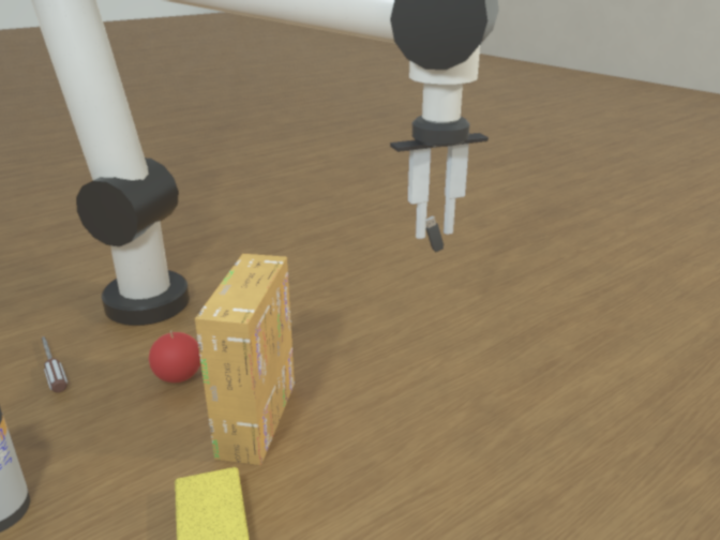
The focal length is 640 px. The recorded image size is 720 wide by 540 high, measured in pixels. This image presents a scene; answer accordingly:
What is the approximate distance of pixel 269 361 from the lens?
0.746 m

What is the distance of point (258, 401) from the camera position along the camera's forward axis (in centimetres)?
71.4

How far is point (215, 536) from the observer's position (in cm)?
62.4

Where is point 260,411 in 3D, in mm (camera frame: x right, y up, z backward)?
(-113, -162, -726)

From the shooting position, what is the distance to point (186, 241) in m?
1.292

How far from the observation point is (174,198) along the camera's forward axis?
3.312 ft

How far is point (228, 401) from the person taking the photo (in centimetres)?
70.7

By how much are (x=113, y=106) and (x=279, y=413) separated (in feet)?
1.604

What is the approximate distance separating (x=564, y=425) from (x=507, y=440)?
0.082m

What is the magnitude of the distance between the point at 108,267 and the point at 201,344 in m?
0.604

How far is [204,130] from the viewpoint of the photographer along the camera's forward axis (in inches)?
80.26

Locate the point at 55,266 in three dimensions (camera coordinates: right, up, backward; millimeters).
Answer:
(-576, 7, -1195)

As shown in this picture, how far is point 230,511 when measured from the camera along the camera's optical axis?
25.62 inches

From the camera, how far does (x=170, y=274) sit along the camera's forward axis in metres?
1.091

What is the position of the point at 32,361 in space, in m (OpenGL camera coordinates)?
(-0.479, -0.134, -0.926)

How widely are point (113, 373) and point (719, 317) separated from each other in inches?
37.09

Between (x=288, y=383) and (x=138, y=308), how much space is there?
1.004 feet
